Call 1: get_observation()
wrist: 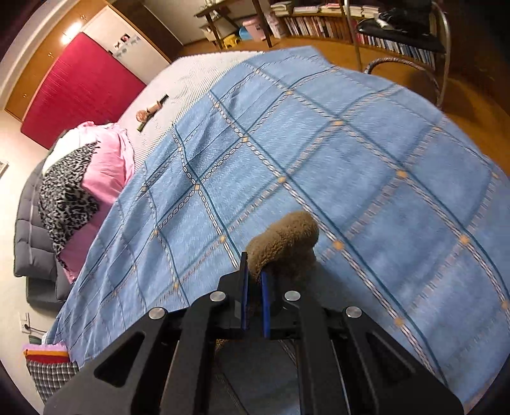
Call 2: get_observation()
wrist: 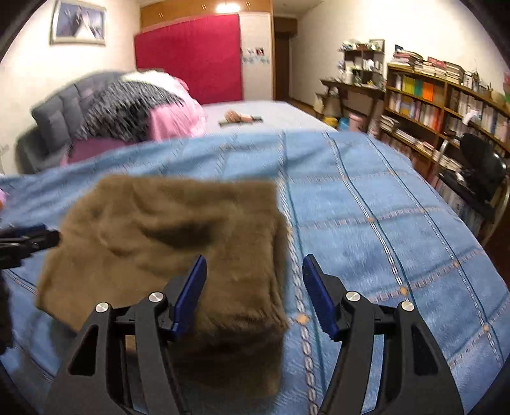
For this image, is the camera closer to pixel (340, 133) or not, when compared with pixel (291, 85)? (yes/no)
Yes

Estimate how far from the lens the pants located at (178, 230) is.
Approx. 16.7 cm

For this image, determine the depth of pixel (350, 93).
Approx. 249.2 cm

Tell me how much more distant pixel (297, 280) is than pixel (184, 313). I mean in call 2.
Approx. 13.0 cm

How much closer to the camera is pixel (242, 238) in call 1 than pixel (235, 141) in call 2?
17.8 cm

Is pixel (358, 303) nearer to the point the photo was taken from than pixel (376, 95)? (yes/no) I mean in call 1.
Yes

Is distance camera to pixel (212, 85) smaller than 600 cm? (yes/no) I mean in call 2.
Yes

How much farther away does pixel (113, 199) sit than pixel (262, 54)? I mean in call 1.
Approx. 34.4 cm

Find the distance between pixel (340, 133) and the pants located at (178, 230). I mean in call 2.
Approx. 52.1 cm

